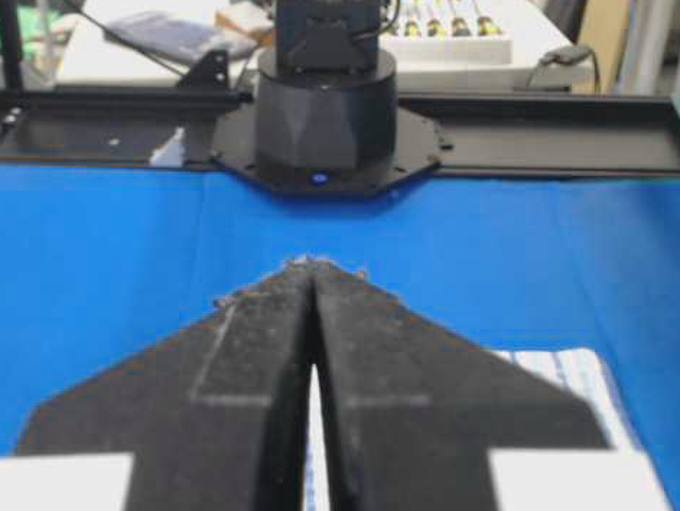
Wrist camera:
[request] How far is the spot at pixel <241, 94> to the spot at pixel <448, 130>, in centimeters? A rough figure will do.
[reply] 21 centimeters
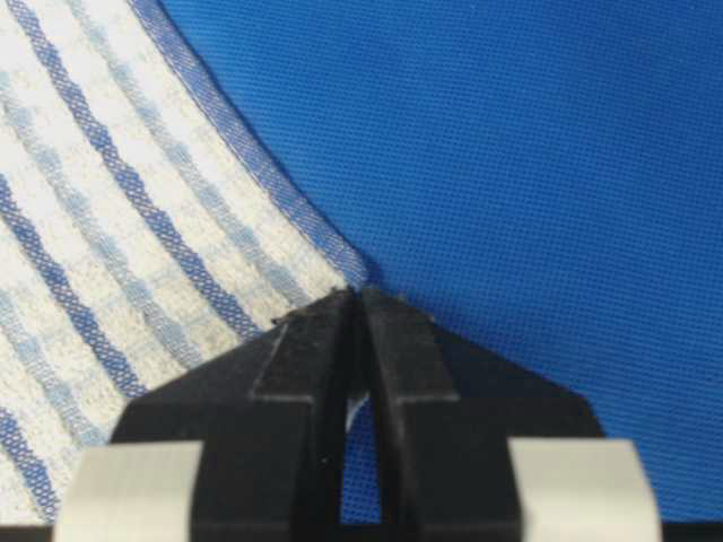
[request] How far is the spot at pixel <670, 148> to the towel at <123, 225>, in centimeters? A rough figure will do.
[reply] 12 centimeters
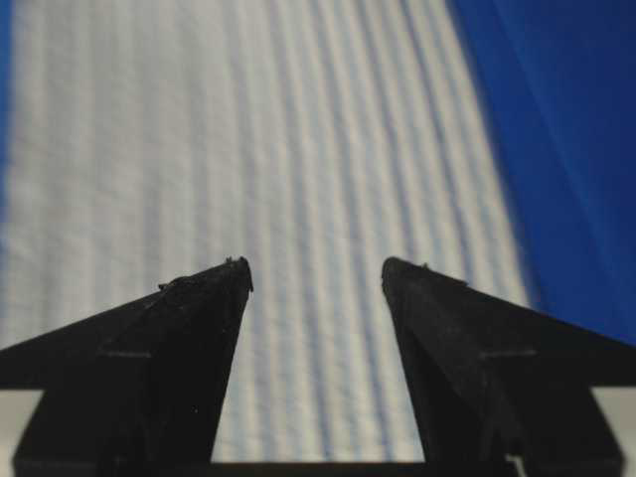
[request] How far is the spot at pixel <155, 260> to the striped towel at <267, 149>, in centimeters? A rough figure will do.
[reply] 9 centimeters
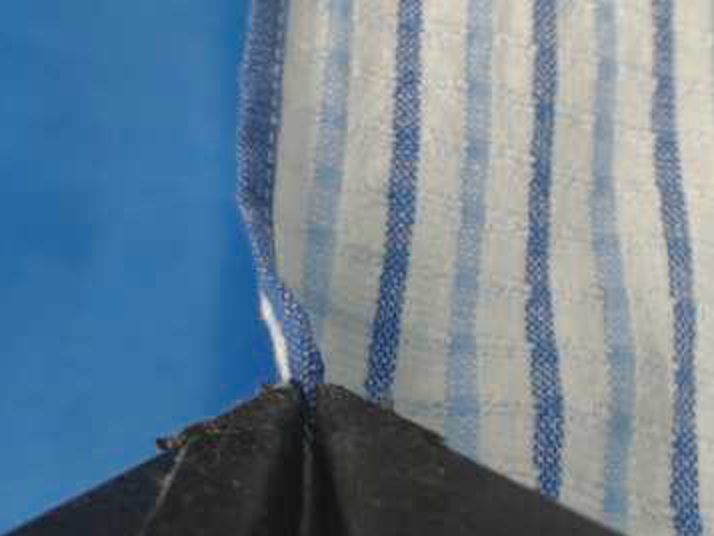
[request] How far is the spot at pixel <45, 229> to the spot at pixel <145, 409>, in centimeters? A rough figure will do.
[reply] 4 centimeters
